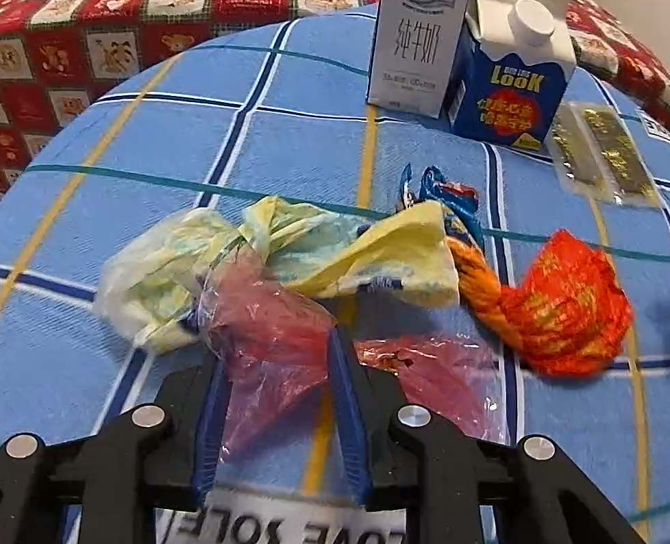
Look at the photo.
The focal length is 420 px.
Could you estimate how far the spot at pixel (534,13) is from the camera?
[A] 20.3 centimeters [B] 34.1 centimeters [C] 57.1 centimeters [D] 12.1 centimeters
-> A
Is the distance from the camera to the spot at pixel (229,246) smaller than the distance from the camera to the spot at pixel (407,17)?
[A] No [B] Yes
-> B
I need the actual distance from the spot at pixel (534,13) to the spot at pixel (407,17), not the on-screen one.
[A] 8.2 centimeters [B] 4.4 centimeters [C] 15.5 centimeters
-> A
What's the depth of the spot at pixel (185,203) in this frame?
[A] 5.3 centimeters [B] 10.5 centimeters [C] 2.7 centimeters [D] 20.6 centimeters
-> D
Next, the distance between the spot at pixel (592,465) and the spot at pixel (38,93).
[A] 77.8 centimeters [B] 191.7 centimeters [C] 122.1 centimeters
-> A
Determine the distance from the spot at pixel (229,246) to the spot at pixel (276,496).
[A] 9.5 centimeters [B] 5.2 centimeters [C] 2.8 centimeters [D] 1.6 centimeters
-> A
